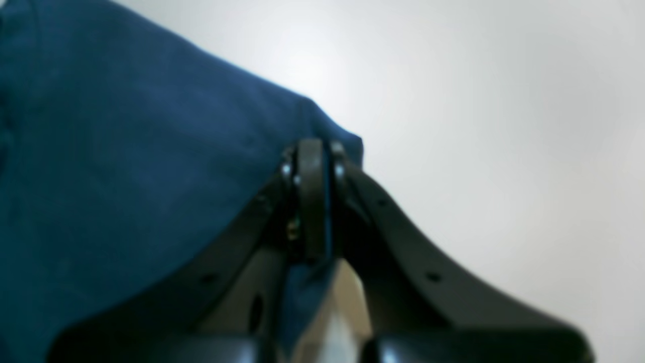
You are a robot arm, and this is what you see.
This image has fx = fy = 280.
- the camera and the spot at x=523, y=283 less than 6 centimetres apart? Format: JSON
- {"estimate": false}
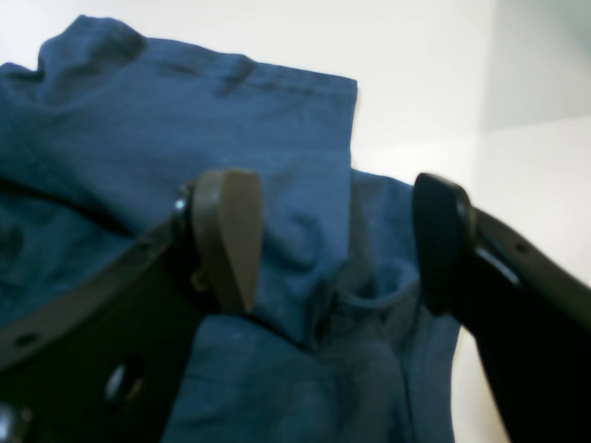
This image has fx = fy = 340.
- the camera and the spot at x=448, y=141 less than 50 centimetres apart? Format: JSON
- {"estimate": true}
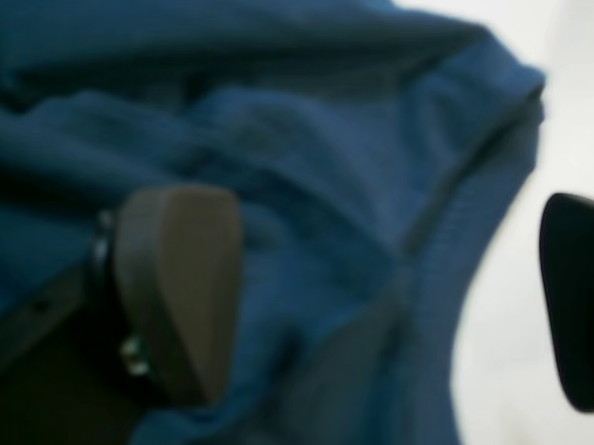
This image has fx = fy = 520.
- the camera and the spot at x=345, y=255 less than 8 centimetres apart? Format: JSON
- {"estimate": false}
